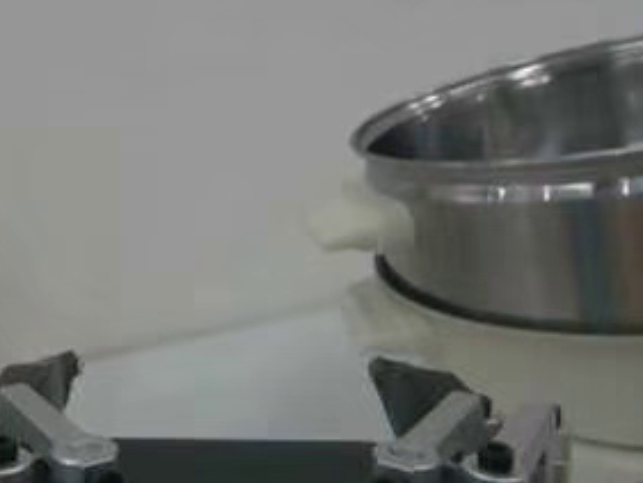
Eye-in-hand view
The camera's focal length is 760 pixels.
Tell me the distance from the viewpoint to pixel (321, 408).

About 62.3 cm from the camera.

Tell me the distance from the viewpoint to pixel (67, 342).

About 77.8 cm from the camera.

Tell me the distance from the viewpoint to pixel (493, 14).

About 73.1 cm from the camera.

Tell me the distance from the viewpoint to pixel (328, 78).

About 73.7 cm from the camera.

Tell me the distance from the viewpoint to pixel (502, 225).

About 32.3 cm from the camera.

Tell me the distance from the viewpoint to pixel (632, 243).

About 30.2 cm from the camera.

